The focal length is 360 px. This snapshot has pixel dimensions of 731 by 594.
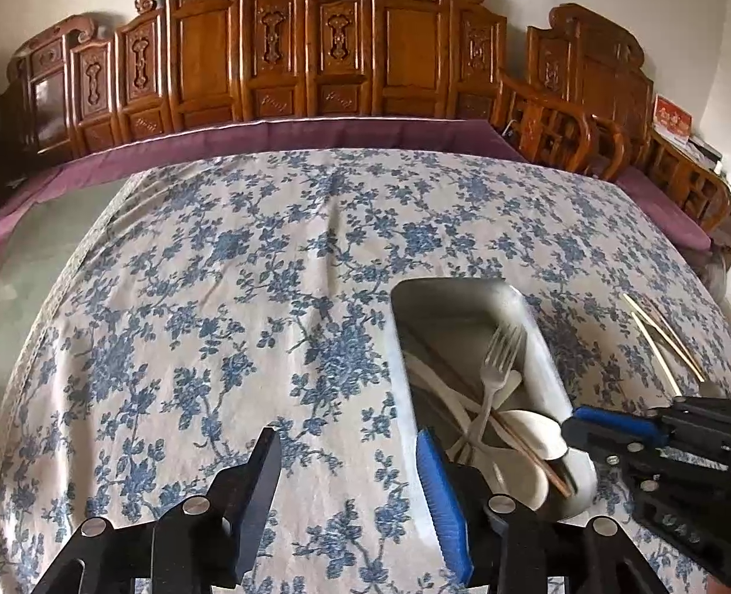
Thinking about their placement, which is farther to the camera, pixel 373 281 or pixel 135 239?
pixel 135 239

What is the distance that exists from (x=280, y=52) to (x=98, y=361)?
3.766 ft

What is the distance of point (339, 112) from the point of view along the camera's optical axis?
3.753ft

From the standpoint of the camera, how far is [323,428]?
0.26 meters

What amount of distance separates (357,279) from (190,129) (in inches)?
43.84

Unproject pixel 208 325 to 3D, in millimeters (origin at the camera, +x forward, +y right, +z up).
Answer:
(322, -149, -24)

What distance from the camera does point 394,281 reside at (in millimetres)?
378

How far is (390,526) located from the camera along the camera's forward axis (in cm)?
20.8

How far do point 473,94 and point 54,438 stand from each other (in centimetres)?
142.8

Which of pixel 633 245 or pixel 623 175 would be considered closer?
pixel 633 245

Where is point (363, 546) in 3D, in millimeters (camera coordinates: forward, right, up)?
(197, 0, -163)

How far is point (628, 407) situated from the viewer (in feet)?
0.93

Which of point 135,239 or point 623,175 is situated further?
point 623,175

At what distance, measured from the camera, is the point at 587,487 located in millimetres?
185

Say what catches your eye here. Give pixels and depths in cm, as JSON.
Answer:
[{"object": "blue-flowered tablecloth", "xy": [245, 298], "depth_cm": 34.8}]

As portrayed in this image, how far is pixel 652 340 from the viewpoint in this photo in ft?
1.15

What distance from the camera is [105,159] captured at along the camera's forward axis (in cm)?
95.0

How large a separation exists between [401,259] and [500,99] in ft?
3.54
